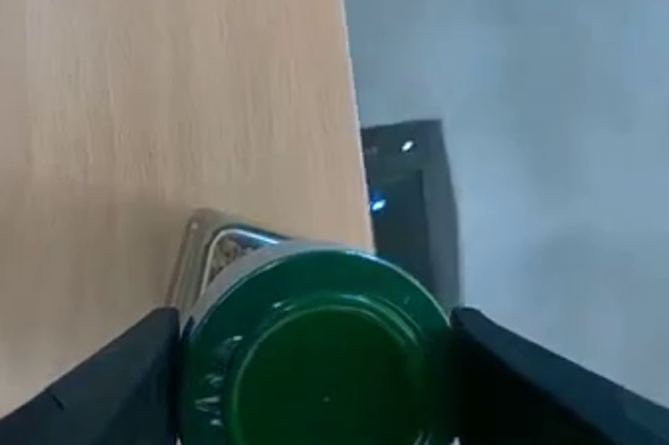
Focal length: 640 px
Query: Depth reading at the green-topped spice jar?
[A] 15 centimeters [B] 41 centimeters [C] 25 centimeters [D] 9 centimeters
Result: [D]
